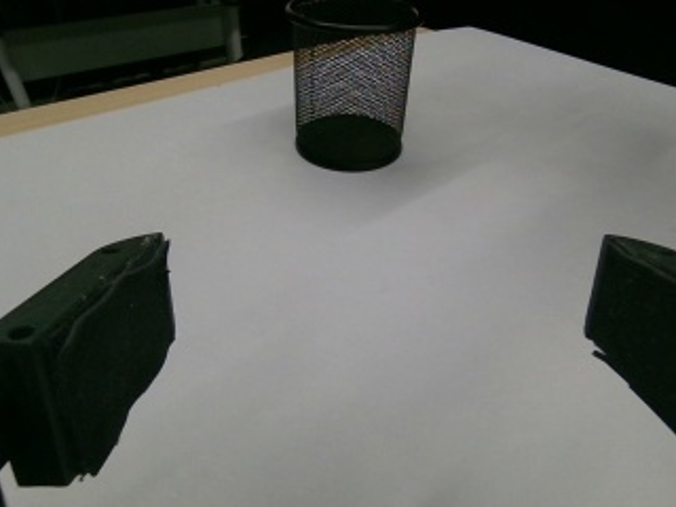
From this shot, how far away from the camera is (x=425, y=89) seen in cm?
45.9

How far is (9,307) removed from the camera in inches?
8.94

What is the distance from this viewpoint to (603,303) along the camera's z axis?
8.9 cm

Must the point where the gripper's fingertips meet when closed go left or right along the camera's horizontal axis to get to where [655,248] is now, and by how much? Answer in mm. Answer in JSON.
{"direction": "right", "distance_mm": 47}

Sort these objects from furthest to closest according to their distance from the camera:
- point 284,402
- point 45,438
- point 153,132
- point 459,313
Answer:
point 153,132
point 459,313
point 284,402
point 45,438

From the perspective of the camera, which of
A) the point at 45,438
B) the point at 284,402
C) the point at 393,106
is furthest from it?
the point at 393,106

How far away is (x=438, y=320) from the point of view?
9.01 inches

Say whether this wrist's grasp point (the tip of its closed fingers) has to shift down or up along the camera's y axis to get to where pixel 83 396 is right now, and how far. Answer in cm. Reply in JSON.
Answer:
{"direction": "down", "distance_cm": 1.9}

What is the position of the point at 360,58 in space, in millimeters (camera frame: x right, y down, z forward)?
(14, -120, 281)

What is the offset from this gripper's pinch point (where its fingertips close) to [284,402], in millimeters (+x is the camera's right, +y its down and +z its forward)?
(-35, 60, 81)

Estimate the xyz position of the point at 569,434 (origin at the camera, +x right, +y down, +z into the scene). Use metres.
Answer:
(0.095, 0.074, 0.184)

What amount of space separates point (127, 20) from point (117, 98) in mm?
1300

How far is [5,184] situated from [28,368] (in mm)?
313

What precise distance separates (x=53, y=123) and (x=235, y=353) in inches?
13.11

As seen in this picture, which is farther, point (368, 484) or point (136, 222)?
point (136, 222)

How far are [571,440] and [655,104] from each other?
42.3cm

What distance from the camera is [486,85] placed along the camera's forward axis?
475mm

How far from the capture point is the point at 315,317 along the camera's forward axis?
0.23 metres

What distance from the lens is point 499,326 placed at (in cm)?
22.7

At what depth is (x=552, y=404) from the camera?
0.638 ft

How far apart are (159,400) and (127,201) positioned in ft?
0.51

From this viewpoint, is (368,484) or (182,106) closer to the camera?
(368,484)

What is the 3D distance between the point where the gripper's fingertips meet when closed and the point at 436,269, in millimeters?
153

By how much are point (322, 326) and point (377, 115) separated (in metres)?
0.16

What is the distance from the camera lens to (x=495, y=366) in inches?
8.21

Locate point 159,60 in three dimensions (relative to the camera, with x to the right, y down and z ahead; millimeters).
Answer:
(-767, -832, 1985)

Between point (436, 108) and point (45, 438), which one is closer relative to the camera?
point (45, 438)
